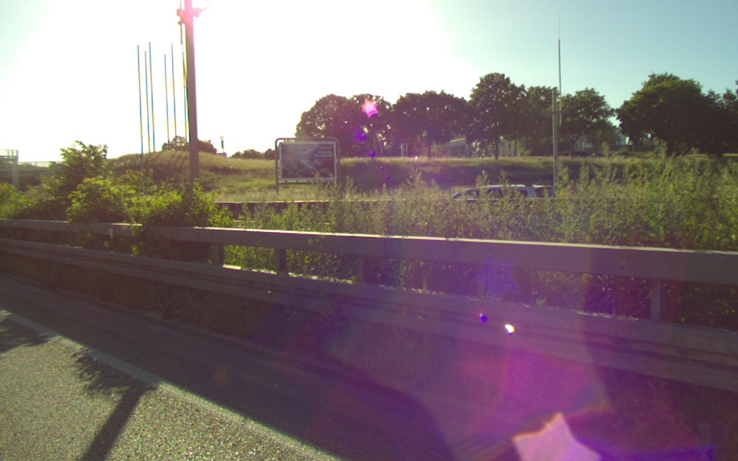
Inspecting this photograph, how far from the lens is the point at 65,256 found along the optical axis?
9.75 meters

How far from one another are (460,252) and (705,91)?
2840 inches

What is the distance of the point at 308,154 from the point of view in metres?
70.4

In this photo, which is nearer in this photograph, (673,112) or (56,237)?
(56,237)

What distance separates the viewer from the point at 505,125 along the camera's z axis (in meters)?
75.3

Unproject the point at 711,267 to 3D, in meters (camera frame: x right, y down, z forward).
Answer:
(2.00, 0.21, 2.96)

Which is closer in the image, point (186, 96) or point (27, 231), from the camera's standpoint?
point (186, 96)

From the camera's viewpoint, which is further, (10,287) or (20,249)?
(20,249)

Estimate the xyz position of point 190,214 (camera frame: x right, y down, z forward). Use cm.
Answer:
(-240, -22, 730)

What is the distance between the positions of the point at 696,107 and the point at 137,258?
6762 cm

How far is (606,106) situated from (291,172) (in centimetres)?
4383

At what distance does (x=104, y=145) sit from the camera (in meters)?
13.3

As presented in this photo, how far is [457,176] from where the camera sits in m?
67.4

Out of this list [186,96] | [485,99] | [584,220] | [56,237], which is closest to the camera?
[584,220]

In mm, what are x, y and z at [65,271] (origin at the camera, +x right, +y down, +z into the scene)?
(-5182, 658, 9421)

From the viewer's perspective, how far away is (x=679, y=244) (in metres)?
3.57

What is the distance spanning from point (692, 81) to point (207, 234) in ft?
237

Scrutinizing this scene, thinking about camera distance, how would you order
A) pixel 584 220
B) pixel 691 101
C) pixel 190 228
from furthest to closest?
1. pixel 691 101
2. pixel 190 228
3. pixel 584 220

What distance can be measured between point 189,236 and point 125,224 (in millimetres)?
2243

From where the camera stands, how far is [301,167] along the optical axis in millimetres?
70275

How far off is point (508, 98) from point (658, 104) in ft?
71.0

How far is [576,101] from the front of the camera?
69.8 meters

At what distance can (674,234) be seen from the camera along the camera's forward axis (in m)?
3.64
